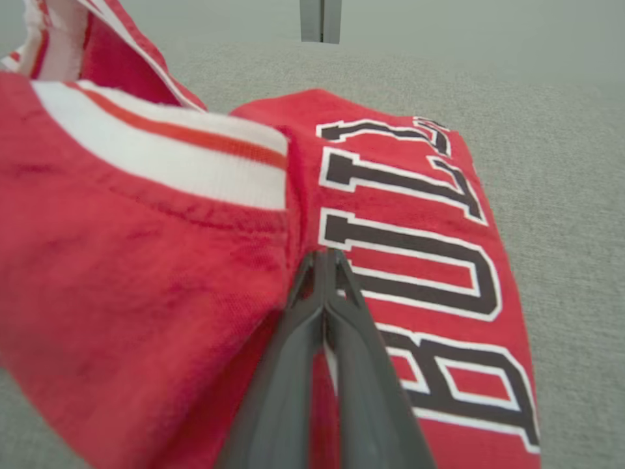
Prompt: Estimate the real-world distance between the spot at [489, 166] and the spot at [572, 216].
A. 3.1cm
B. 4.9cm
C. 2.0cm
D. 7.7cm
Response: B

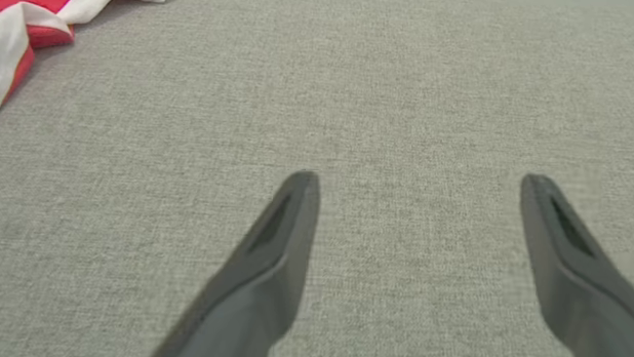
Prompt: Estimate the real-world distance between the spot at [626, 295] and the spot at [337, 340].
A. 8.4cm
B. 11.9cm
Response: B

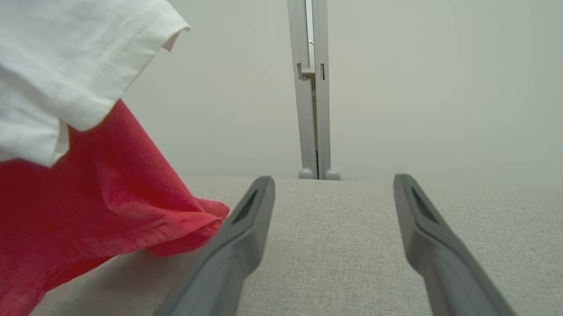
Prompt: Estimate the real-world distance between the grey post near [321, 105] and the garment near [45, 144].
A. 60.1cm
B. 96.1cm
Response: A

